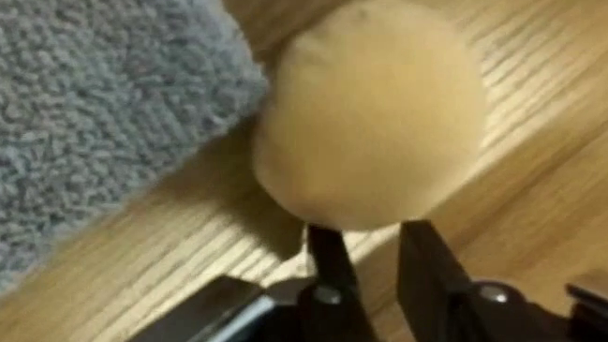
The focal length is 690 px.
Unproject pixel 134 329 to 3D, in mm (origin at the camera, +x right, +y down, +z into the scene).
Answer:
(-43, 40, 169)

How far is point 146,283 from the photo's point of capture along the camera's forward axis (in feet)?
0.542

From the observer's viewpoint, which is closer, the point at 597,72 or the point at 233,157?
the point at 233,157

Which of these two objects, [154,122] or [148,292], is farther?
[148,292]

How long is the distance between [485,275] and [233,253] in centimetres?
8.8

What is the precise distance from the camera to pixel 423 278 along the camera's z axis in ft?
0.470

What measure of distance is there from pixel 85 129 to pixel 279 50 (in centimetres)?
4.9

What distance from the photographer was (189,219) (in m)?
0.163

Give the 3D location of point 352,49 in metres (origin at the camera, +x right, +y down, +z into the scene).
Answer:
(0.010, -0.024, 0.139)

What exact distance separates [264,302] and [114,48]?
53mm

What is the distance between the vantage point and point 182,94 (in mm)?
133

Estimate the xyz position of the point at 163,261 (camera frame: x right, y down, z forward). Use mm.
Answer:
(-34, 22, 165)

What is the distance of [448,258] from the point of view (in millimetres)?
148

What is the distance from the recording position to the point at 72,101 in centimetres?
12.4

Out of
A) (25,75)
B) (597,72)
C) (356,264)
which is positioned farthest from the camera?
(597,72)

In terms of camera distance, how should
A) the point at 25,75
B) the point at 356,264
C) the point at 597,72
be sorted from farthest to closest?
the point at 597,72 → the point at 356,264 → the point at 25,75

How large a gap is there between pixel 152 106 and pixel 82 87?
14mm

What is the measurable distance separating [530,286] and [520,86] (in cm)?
7.5

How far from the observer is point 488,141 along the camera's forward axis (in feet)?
0.640

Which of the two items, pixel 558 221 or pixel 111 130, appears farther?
pixel 558 221

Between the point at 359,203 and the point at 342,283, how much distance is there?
19 mm

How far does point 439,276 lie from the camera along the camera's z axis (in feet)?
0.454

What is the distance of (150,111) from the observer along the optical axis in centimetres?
13.2
